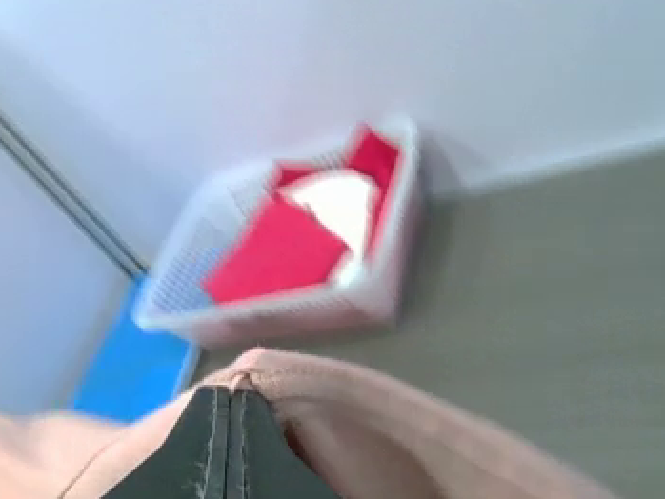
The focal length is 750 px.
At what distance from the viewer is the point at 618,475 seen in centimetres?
57.4

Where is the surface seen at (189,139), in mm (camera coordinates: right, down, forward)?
(-194, -147, 1005)

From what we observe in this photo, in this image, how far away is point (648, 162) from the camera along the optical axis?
0.792m

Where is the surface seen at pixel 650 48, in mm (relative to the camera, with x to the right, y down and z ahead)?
(301, -190, 767)

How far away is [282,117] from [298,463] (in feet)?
2.826

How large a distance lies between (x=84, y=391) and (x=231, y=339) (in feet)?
0.901

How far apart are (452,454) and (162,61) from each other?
83.8cm

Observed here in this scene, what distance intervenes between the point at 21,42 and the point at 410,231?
55.3 centimetres

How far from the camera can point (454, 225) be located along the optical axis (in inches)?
34.52

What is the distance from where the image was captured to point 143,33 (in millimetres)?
890

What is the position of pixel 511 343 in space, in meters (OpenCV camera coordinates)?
(0.165, 0.089, 0.713)

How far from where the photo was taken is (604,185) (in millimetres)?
798

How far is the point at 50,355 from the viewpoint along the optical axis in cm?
106.8

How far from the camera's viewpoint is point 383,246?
758mm

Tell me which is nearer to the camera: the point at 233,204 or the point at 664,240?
the point at 664,240

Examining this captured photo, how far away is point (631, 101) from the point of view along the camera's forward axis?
0.814m

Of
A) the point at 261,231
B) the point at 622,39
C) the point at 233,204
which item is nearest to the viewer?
the point at 622,39

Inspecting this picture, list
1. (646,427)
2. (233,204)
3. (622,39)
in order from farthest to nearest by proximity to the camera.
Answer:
1. (233,204)
2. (622,39)
3. (646,427)

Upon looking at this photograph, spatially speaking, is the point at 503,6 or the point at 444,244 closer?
the point at 503,6

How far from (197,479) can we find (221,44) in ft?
2.750

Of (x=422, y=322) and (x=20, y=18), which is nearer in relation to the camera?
(x=422, y=322)

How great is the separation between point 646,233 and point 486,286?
0.153 metres

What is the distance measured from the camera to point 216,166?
103.0 centimetres
